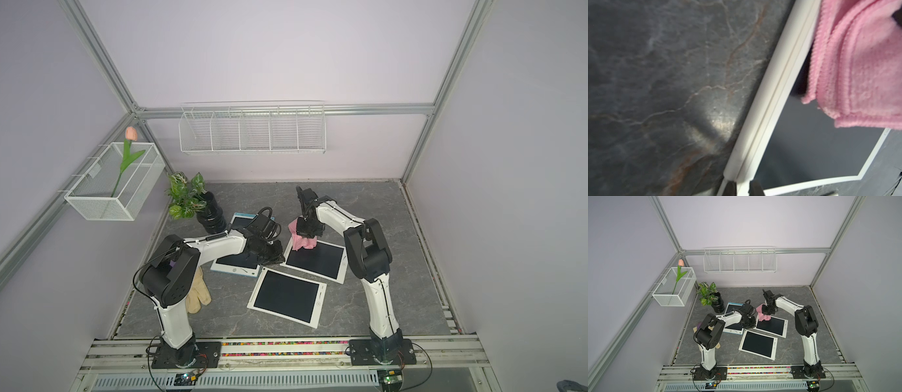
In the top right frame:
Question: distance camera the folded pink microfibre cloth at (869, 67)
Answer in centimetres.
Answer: It's roughly 8.4 centimetres from the lens.

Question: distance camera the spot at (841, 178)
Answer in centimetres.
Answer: It's roughly 19.5 centimetres from the lens.

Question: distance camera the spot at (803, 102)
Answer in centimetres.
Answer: It's roughly 9.9 centimetres from the lens.

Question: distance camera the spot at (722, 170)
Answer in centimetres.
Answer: It's roughly 9.6 centimetres from the lens.

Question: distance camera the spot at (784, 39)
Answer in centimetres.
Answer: It's roughly 8.1 centimetres from the lens.

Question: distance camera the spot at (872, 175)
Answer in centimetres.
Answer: It's roughly 30.0 centimetres from the lens.

